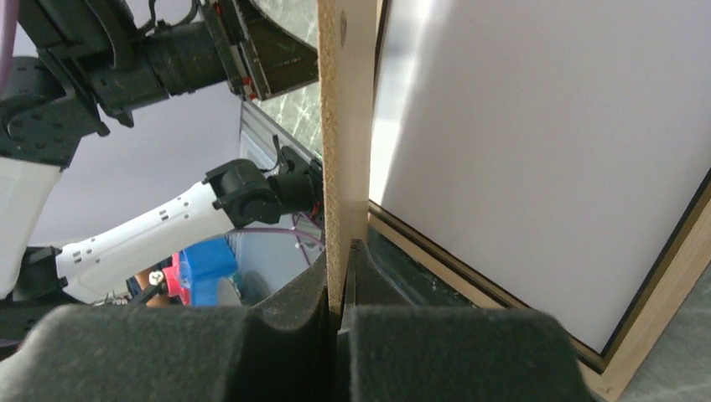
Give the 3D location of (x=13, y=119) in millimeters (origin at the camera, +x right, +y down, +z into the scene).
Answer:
(-271, -62, 280)

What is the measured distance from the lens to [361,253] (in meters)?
0.119

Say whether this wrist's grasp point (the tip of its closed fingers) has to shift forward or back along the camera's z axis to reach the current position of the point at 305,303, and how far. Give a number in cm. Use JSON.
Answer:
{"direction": "back", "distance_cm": 6.9}

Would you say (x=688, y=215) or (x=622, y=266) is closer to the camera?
(x=688, y=215)

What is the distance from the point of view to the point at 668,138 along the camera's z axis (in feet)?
0.742

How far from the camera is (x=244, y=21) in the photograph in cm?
29.8

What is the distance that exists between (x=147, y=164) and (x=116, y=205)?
0.331ft

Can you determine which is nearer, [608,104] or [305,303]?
[305,303]

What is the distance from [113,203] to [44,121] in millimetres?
468

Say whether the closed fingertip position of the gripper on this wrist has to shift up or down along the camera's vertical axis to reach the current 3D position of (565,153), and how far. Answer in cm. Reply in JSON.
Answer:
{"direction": "up", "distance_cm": 5.4}

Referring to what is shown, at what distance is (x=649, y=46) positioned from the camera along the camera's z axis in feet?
0.743

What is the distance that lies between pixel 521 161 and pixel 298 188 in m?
0.326

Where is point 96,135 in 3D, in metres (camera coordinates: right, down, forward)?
(-0.463, -0.112, 0.627)

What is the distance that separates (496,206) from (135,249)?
41.5cm

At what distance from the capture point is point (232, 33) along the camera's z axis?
1.023 feet

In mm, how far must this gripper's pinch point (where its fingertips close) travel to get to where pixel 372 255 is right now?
337

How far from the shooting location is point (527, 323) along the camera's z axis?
0.033 metres

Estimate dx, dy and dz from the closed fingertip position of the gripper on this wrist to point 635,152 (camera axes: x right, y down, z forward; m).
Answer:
(0.188, -0.050, 0.091)

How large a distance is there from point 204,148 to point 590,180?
700 mm

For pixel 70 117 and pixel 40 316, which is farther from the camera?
pixel 40 316

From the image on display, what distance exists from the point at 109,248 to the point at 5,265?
0.091 m

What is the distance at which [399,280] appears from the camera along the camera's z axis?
44.7cm

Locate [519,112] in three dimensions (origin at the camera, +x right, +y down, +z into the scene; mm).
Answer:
(129, -71, 298)

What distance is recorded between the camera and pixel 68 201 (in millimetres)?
651

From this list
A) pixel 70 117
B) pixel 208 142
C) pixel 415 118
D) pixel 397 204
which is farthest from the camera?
pixel 208 142

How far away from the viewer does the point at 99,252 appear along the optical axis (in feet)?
1.397

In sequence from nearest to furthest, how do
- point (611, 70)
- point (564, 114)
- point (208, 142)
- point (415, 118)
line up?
point (611, 70)
point (564, 114)
point (415, 118)
point (208, 142)
